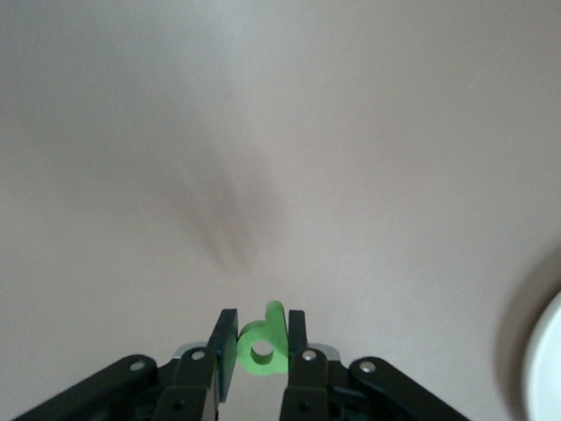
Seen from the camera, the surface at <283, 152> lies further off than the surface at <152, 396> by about 5.0 inches.
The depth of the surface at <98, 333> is 9.4 inches.
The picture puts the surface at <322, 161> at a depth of 9.2 inches.
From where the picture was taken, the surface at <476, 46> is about 9.2 inches away.
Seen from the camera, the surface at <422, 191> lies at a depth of 9.5 inches.
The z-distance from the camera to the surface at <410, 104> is 9.2 inches.
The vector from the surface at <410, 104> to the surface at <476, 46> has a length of 2.4 inches.
